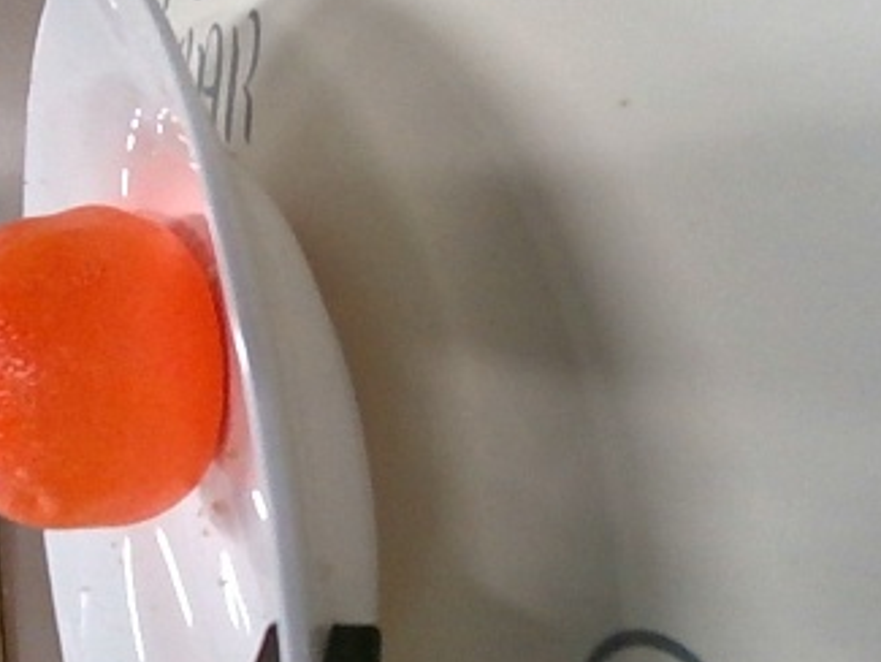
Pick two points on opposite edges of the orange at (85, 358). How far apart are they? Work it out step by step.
True size ≈ 6.4 cm
Edge pixels: (85, 207), (85, 524)
Size in pixels = 524 - 207 = 317 px
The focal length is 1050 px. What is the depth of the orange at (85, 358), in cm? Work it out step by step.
Depth = focal length × true size / size in pixels = 1050 × 6.4 / 317 = 21.2 cm
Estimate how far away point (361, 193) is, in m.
0.196
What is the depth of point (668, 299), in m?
0.131
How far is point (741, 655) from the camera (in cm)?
12.5
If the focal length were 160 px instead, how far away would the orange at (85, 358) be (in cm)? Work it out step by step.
Depth = focal length × true size / size in pixels = 160 × 6.4 / 317 = 3.2 cm
